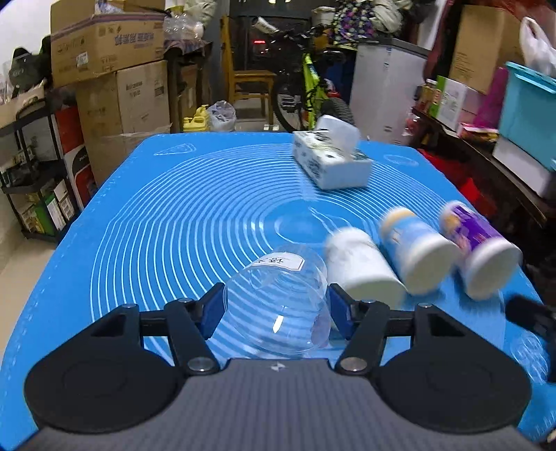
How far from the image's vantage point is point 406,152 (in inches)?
22.37

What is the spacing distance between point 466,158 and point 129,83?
4.648 ft

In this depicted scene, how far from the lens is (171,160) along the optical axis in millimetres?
445

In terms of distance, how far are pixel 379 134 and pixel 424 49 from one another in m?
0.623

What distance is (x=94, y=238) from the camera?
0.272 m

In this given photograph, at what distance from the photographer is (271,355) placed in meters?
0.185

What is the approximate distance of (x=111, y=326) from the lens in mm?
74

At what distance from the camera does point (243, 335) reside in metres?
0.198

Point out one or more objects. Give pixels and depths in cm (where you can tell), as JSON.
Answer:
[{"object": "clear plastic cup", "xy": [278, 295]}, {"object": "blue mat", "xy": [156, 215], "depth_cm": 31.8}]

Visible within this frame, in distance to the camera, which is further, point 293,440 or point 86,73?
point 86,73

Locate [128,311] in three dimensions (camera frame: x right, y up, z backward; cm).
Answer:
(-5.7, -3.2, -8.3)

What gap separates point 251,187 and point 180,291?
0.200 m

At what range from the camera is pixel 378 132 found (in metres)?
1.426

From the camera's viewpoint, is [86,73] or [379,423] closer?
[379,423]

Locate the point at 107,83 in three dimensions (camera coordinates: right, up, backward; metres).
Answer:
(-0.606, 0.505, -0.667)

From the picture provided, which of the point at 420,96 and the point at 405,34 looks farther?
the point at 405,34

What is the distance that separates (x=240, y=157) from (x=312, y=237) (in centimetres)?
24.0

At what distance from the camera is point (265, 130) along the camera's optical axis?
6.352 ft
